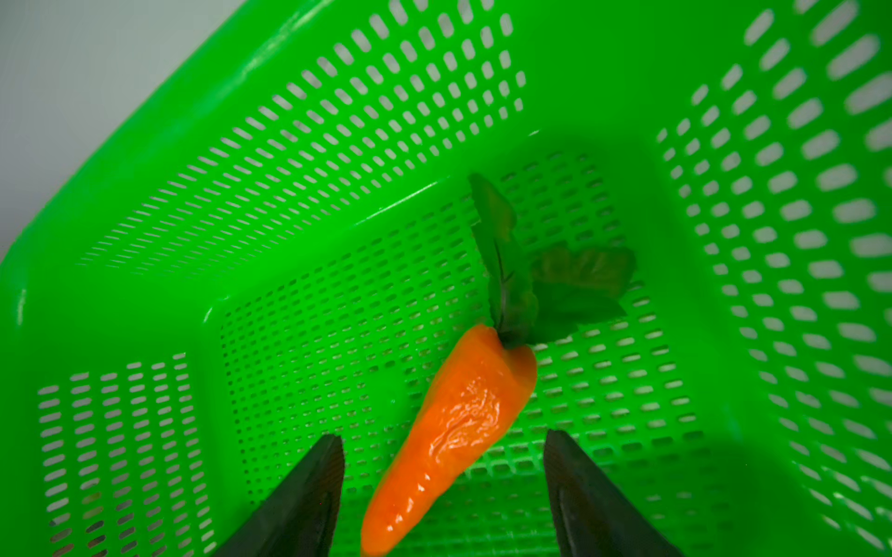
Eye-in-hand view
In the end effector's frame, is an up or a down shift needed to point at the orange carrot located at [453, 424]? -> down
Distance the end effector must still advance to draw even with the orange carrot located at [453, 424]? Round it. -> 0.03 m
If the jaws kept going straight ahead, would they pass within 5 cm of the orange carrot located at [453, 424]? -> yep
